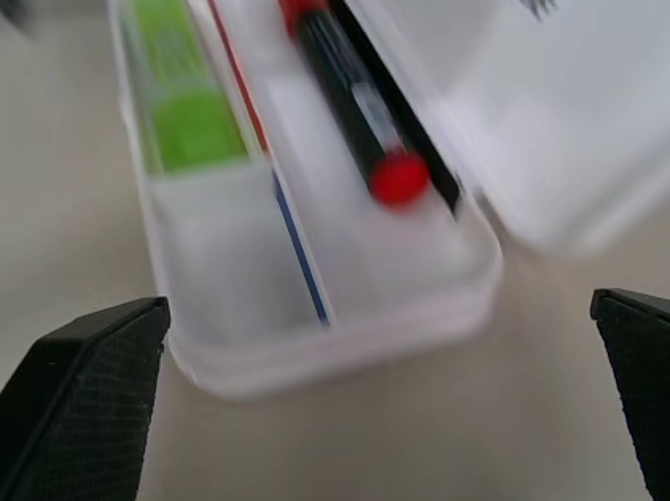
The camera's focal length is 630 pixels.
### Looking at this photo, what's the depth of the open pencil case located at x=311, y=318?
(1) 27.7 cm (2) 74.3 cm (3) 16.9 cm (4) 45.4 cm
(3) 16.9 cm

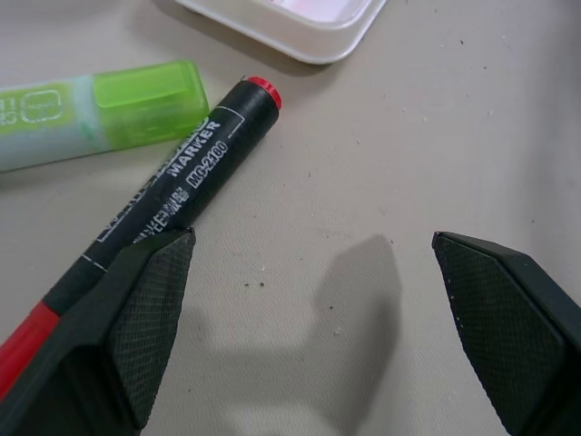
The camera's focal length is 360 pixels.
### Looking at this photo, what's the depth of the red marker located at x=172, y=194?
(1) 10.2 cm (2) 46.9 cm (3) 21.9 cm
(1) 10.2 cm

